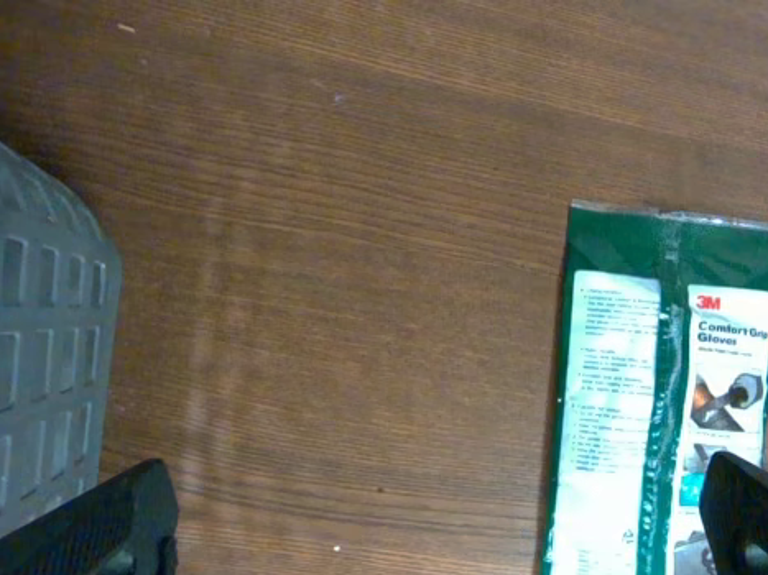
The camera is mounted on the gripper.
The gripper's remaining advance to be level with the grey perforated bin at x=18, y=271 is 11.5 centimetres.
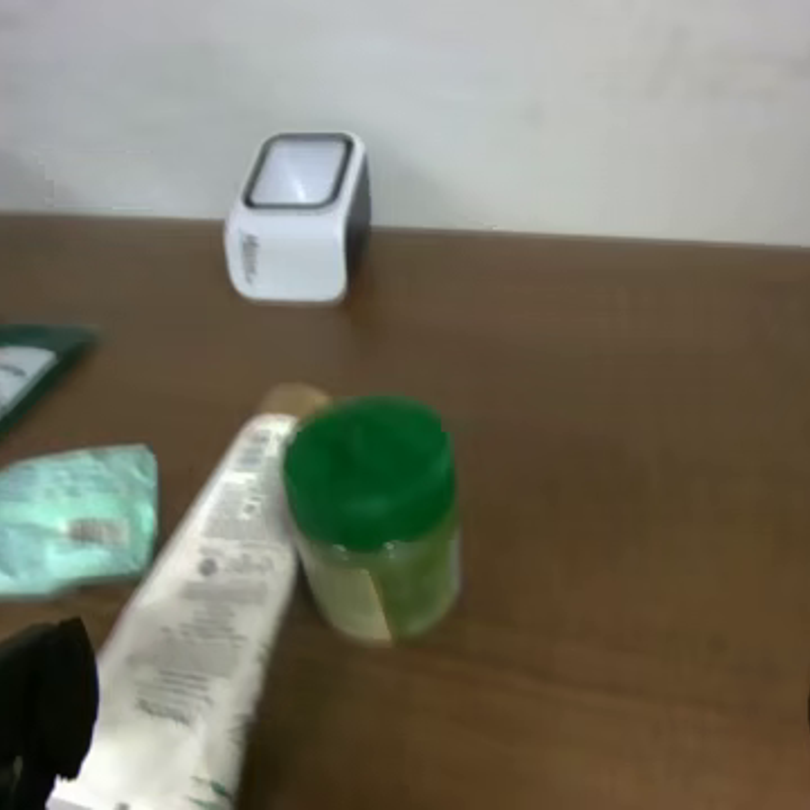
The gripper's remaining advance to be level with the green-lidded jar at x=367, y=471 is 16.5 centimetres.
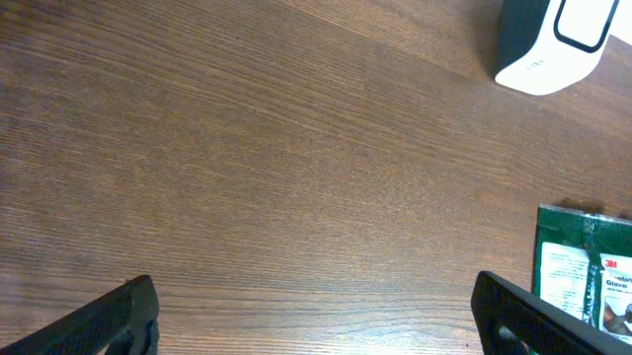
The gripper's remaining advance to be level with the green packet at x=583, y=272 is 20.6 centimetres.
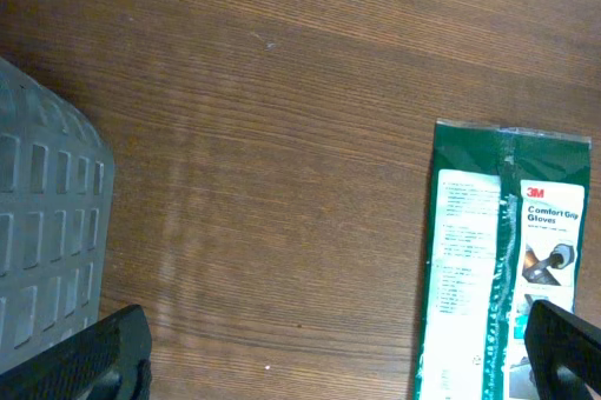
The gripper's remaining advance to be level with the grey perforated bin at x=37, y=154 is 11.4 centimetres.
